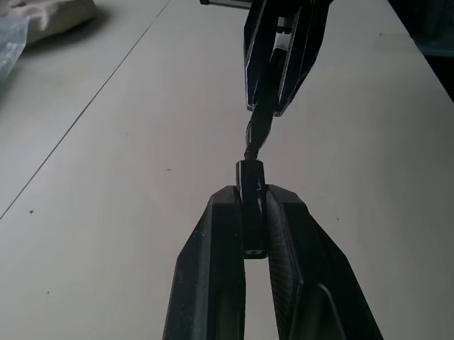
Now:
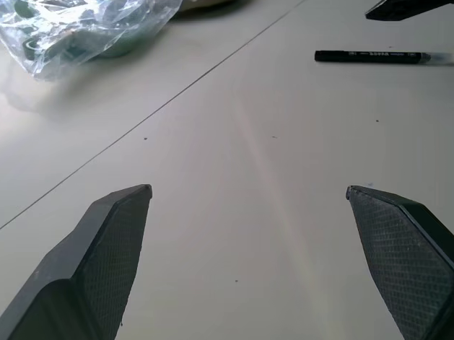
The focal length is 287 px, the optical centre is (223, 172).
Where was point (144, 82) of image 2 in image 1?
[10, 140]
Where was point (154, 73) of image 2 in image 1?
[19, 127]
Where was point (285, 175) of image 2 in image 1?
[190, 209]
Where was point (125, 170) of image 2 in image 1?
[16, 259]
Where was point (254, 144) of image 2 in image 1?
[152, 184]
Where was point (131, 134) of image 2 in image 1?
[11, 211]
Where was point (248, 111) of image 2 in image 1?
[137, 148]
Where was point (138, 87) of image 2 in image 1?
[3, 149]
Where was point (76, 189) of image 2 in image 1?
out of view
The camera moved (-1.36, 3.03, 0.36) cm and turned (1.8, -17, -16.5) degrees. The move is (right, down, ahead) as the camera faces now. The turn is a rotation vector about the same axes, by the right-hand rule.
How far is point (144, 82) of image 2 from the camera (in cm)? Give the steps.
Match in image 1: (10, 140)
Lens distortion: small
Without the rotation = (10, 140) rotated by (-1.8, 17, 16.5) degrees = (134, 114)
Parallax in y = 114 - 82 = 32 px
Pixels from centre = 114 - 172 = -58 px
Depth = (focal length * move down - pixels from centre * move ahead) / parallax = (287 * 3.03 - (-58) * 0.36) / 32 = (869.61 - (-20.88)) / 32 = 890.49 / 32 = 27.8 cm
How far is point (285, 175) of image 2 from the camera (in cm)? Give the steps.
Match in image 1: (190, 209)
Lens distortion: small
Without the rotation = (190, 209) rotated by (-1.8, 17, 16.5) degrees = (264, 220)
Parallax in y = 220 - 175 = 45 px
Pixels from centre = 220 - 172 = 48 px
Depth = (focal length * move down - pixels from centre * move ahead) / parallax = (287 * 3.03 - 48 * 0.36) / 45 = (869.61 - 17.28) / 45 = 852.33 / 45 = 18.9 cm
